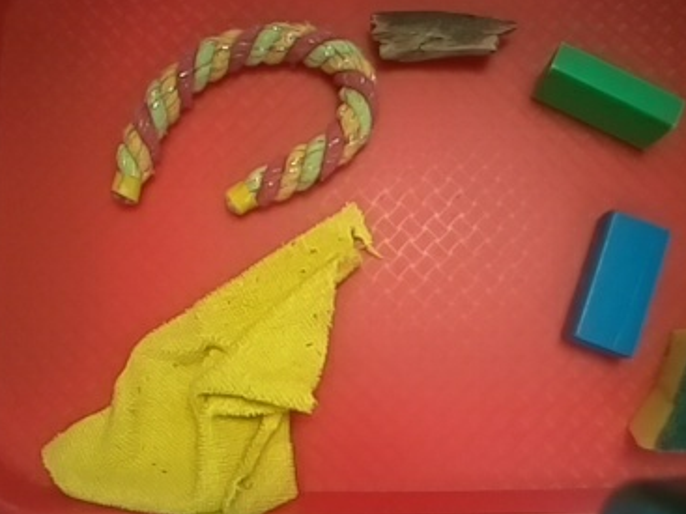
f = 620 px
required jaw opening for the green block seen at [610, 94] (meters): 0.029
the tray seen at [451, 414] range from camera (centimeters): 28.1
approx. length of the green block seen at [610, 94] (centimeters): 6.3
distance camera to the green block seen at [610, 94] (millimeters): 269
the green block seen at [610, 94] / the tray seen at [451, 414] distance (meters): 0.159
